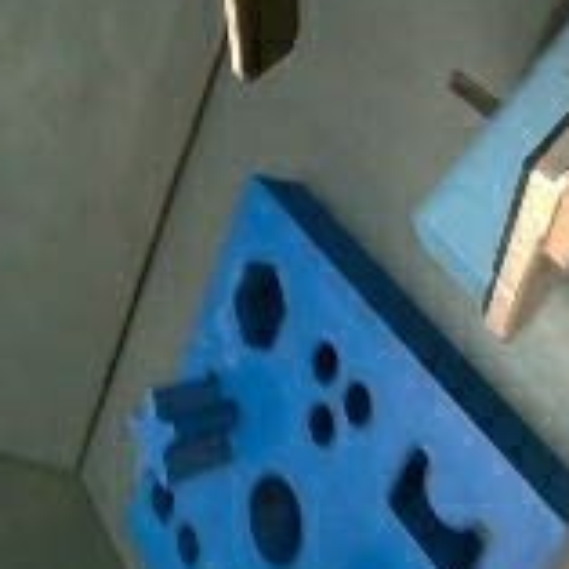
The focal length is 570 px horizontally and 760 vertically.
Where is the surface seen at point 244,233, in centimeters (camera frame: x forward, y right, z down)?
(35.7, -2.4, -2.4)

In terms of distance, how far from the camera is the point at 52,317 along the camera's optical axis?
0.50 meters

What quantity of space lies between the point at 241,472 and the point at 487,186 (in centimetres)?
21.7

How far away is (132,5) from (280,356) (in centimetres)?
22.6

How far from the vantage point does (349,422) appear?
30.9cm

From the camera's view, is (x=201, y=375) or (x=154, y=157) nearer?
(x=201, y=375)

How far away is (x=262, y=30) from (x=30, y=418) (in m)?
0.46

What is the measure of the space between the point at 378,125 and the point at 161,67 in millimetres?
177

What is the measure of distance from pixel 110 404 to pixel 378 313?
1.056ft

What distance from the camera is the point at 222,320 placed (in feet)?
1.21

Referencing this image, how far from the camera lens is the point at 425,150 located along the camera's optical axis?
331mm

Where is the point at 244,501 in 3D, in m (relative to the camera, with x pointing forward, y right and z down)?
(0.360, -0.024, 0.102)

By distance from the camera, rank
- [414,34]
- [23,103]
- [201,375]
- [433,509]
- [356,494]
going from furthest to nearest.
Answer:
[23,103] → [201,375] → [414,34] → [356,494] → [433,509]

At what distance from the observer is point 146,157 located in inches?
18.02

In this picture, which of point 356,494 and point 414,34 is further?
point 414,34

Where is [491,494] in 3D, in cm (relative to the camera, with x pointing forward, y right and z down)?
(25.8, 9.7, 7.4)

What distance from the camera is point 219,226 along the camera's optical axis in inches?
17.39

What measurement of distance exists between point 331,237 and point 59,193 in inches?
9.47

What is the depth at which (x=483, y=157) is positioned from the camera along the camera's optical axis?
0.21 m

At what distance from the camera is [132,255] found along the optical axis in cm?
48.7

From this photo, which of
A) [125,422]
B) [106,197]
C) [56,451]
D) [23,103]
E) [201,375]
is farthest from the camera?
[56,451]

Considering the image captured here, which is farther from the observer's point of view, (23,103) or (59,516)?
(59,516)

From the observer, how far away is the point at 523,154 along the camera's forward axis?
211 mm
